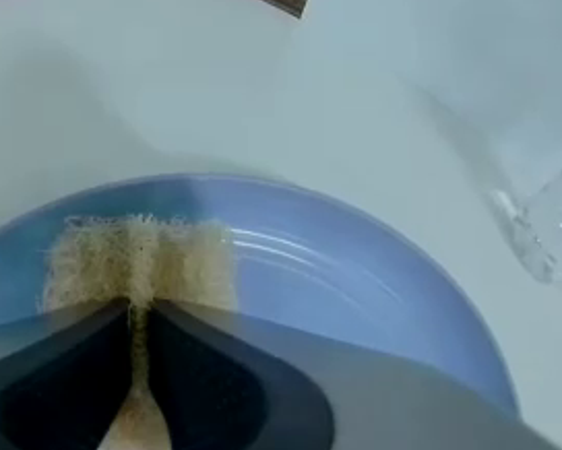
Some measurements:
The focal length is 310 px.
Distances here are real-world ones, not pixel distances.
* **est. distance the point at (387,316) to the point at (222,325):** 8.7 centimetres
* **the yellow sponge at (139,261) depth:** 11.5 centimetres
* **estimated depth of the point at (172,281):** 11.8 centimetres
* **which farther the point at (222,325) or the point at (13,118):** The point at (13,118)
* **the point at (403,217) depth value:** 21.4 centimetres
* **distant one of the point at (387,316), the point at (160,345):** The point at (387,316)
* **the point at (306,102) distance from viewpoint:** 23.8 centimetres
